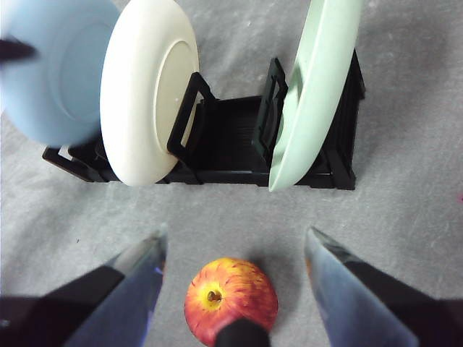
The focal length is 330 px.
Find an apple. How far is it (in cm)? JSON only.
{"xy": [230, 290], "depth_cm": 24.8}
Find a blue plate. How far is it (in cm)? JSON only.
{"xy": [51, 90], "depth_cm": 32.7}
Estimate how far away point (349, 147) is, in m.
0.306
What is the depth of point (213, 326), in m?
0.243
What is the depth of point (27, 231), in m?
0.517
